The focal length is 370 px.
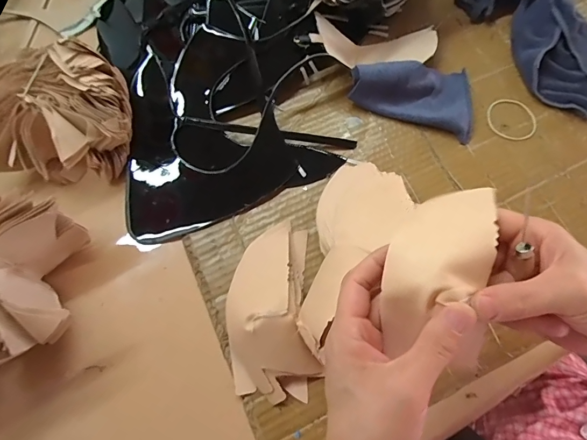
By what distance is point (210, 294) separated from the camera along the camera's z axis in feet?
1.252

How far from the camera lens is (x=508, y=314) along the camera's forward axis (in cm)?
20.7

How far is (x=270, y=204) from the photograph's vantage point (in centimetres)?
41.4

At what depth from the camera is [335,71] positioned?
458mm

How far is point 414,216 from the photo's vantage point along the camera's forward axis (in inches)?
10.17

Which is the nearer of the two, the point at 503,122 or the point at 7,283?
the point at 7,283

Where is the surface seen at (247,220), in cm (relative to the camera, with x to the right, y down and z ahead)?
(-4.7, 0.1, 40.4)

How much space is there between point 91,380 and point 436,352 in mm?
318

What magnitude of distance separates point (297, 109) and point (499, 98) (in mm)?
241

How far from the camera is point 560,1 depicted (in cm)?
42.3

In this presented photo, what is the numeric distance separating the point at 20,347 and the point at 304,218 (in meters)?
0.263

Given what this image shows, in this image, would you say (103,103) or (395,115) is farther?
(395,115)

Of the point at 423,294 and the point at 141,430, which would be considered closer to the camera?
the point at 423,294

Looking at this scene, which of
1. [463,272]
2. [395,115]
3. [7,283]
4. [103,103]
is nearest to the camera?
[463,272]

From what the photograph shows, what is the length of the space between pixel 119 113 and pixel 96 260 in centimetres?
15.1

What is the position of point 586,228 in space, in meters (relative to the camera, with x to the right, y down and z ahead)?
(0.305, 0.009, 0.366)

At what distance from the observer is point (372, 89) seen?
0.418 m

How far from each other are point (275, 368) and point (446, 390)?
15.6 cm

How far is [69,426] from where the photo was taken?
0.348m

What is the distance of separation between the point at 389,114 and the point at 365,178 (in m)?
0.110

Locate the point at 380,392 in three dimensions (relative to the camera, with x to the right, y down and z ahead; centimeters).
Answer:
(4.6, 9.0, 19.3)

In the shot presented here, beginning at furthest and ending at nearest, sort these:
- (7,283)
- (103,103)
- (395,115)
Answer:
(395,115) > (103,103) > (7,283)

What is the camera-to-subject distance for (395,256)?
230 mm
